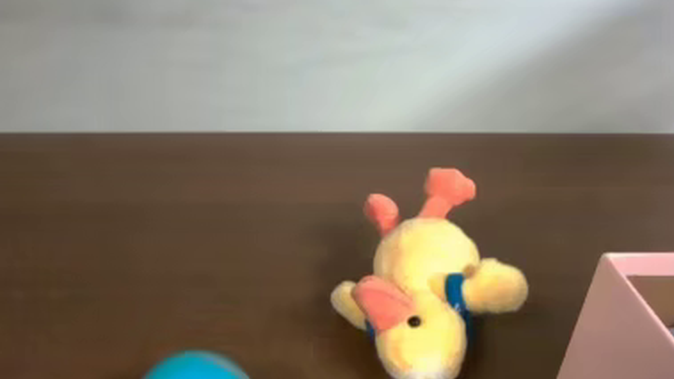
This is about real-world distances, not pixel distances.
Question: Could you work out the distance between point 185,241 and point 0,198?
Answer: 18.3 cm

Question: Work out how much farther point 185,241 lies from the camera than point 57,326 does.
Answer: 9.0 cm

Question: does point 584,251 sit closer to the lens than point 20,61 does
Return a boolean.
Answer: True

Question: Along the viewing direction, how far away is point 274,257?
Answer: 42.6 cm

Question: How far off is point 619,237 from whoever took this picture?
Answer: 47.5 cm

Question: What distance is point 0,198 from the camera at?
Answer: 48.2 cm

